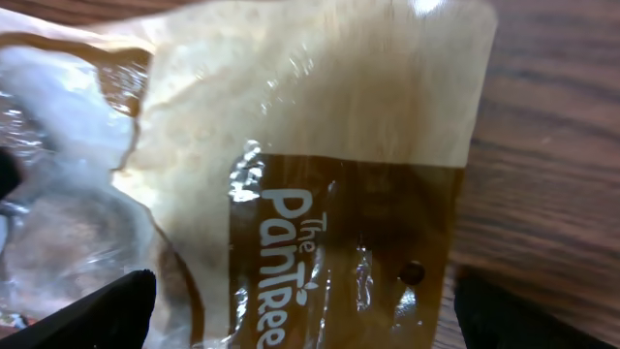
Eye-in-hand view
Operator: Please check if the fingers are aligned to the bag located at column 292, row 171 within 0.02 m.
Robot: No
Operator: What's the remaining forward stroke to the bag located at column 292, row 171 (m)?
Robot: The bag located at column 292, row 171: 0.013 m.
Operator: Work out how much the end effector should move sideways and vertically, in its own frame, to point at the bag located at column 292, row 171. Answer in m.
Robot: It's 0.004 m to the left and 0.033 m up in the gripper's frame.
